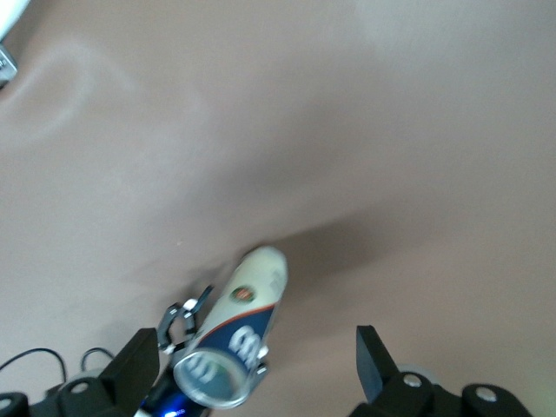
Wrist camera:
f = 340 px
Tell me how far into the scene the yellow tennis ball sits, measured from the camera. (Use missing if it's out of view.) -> missing
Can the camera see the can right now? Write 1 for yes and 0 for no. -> 1
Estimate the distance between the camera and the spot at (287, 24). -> 14.3 in.
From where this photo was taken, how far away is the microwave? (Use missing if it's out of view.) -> missing
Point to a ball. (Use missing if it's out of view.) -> missing
